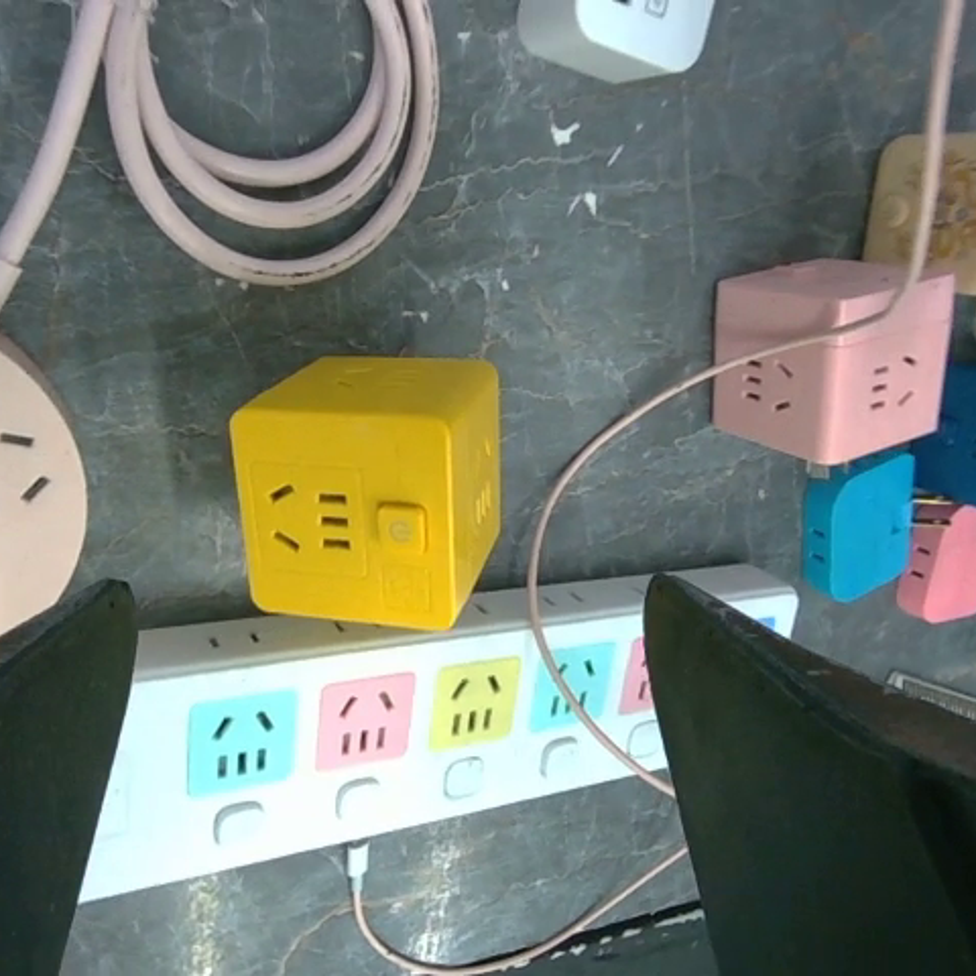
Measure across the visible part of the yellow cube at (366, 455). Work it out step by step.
Real size ~ 7.7 cm
Opposite edges: (366, 356), (366, 623)
Apparent size = 623 - 356 = 267 px
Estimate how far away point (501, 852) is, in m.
0.383
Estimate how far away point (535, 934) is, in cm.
41.0
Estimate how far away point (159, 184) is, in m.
0.224
